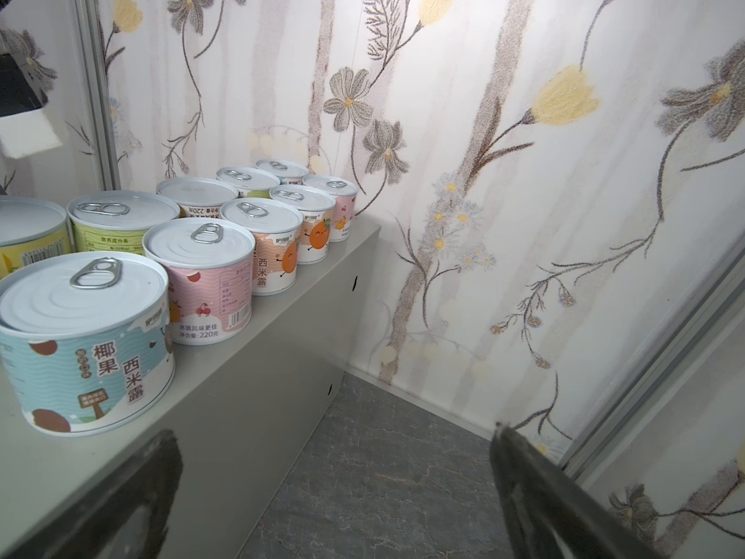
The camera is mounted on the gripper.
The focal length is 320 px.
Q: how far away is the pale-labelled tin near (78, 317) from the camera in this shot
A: 14.8 centimeters
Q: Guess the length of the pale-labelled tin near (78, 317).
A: 9.5 centimeters
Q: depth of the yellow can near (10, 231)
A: 19.3 centimeters
